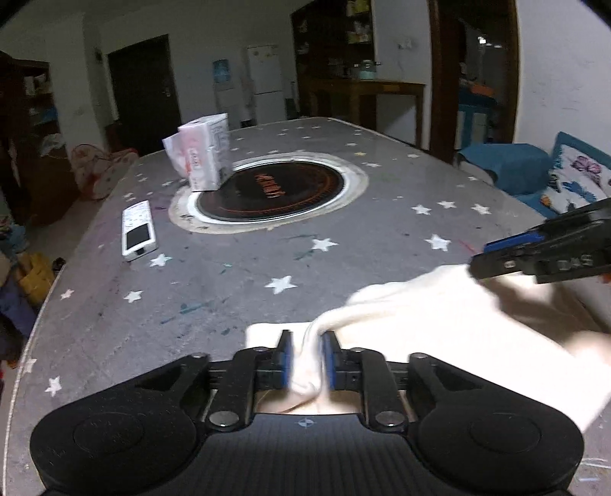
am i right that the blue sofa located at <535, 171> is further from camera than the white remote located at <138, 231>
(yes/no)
yes

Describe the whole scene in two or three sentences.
A black two-jawed gripper reaches over a grey table decorated with white stars, with a cream cloth bunched up at its jaws and another black gripper coming in from the right. Farther along the table are a white handheld device with a small screen, a dark round inset panel and a white pack with pink markings. The room behind has white walls, a dark door, wooden furniture and blue seating with a patterned cushion.

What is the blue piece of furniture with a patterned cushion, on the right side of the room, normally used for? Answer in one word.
Sitting

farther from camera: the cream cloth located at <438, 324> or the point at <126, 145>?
the point at <126, 145>

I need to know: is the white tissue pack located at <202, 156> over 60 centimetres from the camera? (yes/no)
no

